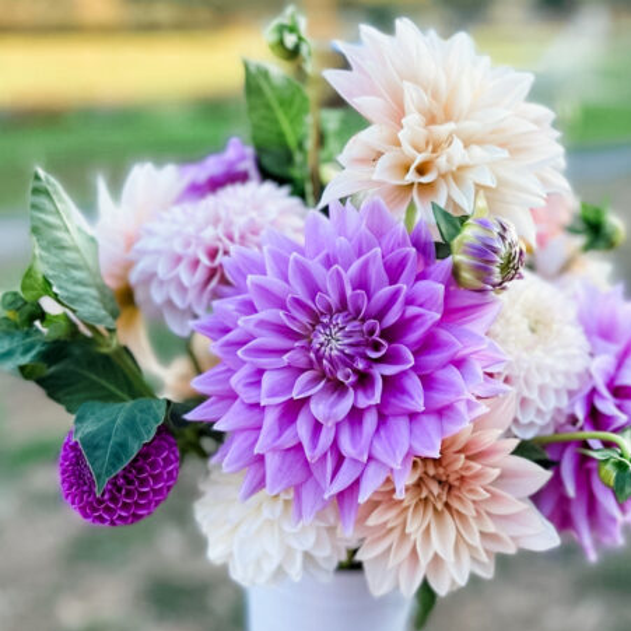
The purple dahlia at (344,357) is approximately 0.16 m in width.
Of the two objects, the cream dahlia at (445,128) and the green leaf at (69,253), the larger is the cream dahlia.
